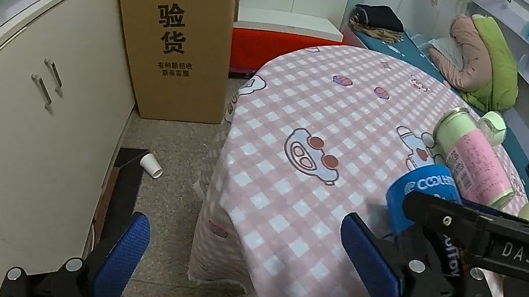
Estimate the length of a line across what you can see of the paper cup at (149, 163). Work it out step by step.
Real size ≈ 11.6 cm
Edge pixels: (143, 155), (160, 176)
Size in the image = √((160 − 143)² + (176 − 155)²) = 27 px
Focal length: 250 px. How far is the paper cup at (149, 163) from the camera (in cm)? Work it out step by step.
Distance from the camera = focal length × real size / size in the image = 250 × 11.6 / 27 = 107.4 cm
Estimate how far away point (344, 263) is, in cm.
15.9
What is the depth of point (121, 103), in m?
1.005
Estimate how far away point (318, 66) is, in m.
0.346
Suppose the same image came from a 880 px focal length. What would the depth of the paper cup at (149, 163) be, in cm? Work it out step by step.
Distance from the camera = focal length × real size / size in the image = 880 × 11.6 / 27 = 378.1 cm
